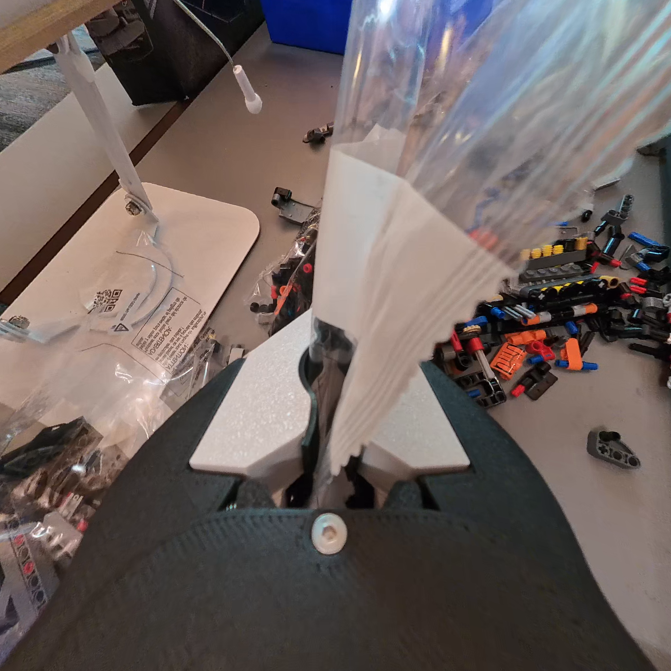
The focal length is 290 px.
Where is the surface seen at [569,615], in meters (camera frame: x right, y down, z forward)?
(0.033, 0.040, 0.042)

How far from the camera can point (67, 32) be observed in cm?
12.6

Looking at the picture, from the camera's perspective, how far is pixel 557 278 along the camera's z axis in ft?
0.67

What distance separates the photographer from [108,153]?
206 millimetres

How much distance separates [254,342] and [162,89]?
14.05 inches

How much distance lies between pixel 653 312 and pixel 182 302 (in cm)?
35.9

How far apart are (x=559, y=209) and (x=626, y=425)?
0.735ft

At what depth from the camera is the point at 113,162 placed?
21.4cm

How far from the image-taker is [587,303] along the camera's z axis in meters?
0.20

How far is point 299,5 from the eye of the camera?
346 millimetres

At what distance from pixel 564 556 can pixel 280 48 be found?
56.3cm

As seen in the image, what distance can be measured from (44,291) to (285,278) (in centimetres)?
21.9

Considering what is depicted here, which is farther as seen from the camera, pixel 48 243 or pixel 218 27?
pixel 218 27

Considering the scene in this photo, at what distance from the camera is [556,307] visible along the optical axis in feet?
0.64

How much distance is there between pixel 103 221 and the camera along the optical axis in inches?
10.86

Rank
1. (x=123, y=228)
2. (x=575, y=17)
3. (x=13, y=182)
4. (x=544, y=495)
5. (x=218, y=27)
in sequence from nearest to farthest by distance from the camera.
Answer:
(x=575, y=17) → (x=544, y=495) → (x=123, y=228) → (x=13, y=182) → (x=218, y=27)

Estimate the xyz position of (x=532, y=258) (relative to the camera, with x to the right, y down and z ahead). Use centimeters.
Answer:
(14.0, -5.5, 20.6)

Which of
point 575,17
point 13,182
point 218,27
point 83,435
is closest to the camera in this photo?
point 575,17

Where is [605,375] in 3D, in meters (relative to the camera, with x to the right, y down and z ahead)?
(0.184, 0.027, 0.200)

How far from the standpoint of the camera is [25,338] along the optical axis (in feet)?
0.70

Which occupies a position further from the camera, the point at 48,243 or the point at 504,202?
the point at 48,243

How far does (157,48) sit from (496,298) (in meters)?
0.43

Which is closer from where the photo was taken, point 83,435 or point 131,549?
point 131,549
